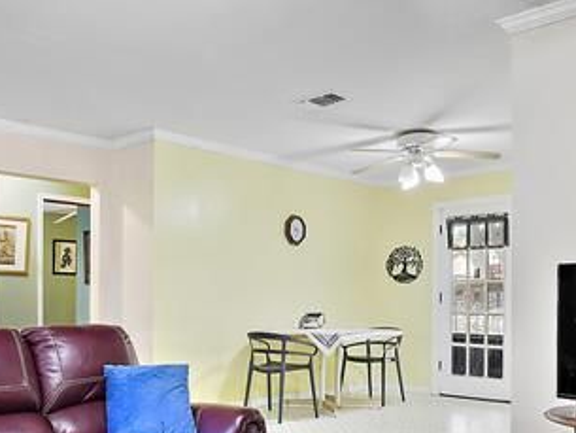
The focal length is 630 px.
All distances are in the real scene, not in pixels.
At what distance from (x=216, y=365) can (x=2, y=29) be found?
11.6 feet

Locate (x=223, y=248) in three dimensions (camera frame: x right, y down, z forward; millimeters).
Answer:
(-639, 325, 6031)

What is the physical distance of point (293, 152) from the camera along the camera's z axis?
646 centimetres

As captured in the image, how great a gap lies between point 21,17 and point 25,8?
4.6 inches

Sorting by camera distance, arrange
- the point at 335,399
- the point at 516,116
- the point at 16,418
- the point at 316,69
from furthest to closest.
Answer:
the point at 335,399, the point at 316,69, the point at 516,116, the point at 16,418

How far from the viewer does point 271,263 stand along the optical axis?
654 cm

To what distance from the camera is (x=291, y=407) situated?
20.3 ft

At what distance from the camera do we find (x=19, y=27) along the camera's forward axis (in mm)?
3347

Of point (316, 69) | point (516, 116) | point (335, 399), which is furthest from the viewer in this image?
point (335, 399)

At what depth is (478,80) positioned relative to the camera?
4582 millimetres

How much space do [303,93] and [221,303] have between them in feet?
7.19

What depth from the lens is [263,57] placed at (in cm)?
400

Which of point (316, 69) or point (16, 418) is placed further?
point (316, 69)

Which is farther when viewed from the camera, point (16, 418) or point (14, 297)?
point (14, 297)

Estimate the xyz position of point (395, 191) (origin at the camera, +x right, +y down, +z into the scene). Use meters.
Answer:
(1.20, -0.23, 8.07)

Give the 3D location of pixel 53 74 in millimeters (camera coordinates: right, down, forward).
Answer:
(-1515, -892, 4047)

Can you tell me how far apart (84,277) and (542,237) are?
5263 mm

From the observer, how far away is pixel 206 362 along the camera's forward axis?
5727mm

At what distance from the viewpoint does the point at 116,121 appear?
17.1 ft

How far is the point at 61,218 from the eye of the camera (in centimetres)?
729

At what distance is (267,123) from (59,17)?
2.39 meters

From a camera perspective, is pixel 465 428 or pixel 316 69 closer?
pixel 316 69

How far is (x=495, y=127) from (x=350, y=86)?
1733mm
